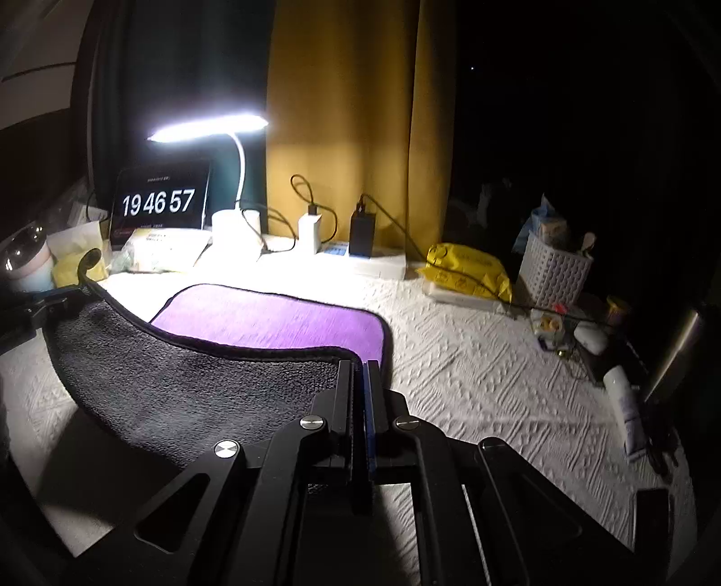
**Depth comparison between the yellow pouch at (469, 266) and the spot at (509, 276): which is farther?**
The spot at (509, 276)

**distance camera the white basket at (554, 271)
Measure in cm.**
Around 34 cm

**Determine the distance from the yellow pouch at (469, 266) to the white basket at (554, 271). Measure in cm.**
Around 14 cm

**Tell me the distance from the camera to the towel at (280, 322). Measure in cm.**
Around 32 cm

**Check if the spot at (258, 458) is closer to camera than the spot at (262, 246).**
Yes

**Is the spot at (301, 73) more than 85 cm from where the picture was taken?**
No

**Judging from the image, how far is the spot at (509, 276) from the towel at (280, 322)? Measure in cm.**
Around 42 cm

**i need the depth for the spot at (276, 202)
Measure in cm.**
Around 50 cm

